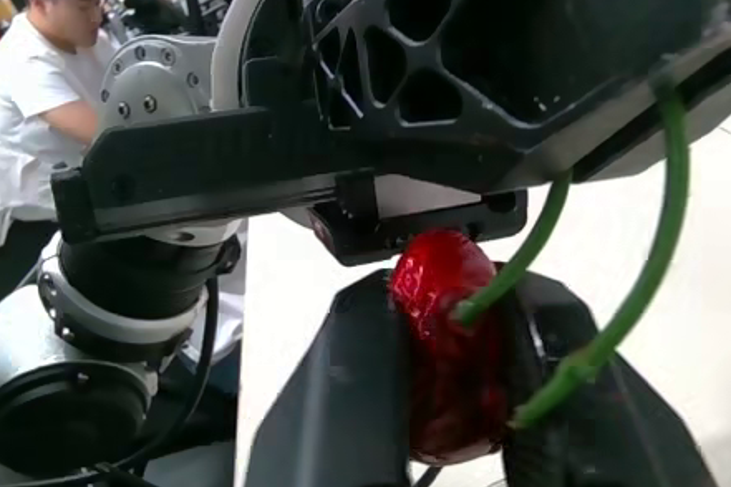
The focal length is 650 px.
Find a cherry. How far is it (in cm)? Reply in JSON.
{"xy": [438, 335], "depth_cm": 7.5}
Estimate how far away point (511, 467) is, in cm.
7.3
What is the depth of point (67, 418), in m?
0.258
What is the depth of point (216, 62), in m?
0.130
